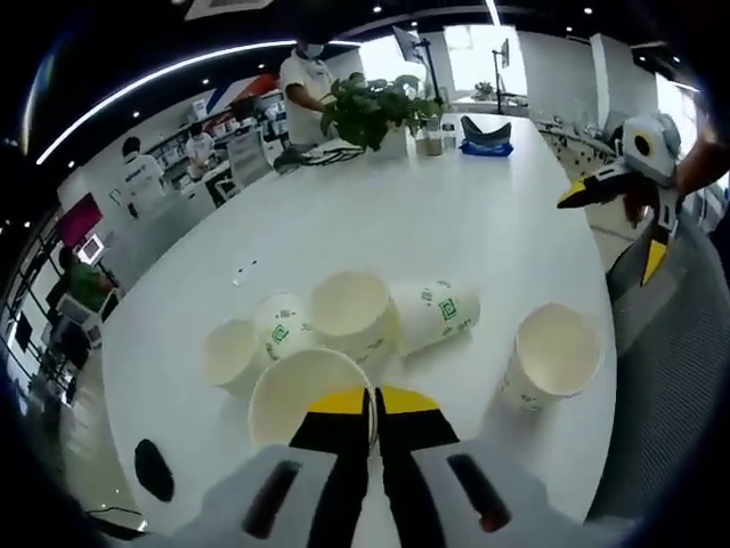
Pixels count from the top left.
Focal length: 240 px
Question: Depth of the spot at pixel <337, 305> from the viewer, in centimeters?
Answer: 20.3 cm

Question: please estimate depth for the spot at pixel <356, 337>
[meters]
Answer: 0.182 m

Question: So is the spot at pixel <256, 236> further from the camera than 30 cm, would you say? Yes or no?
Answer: Yes

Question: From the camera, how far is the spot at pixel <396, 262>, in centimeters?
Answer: 35.6 cm

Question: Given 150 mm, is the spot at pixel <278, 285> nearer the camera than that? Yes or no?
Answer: No

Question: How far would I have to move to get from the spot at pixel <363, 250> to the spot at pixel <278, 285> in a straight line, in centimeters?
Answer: 15.0 cm

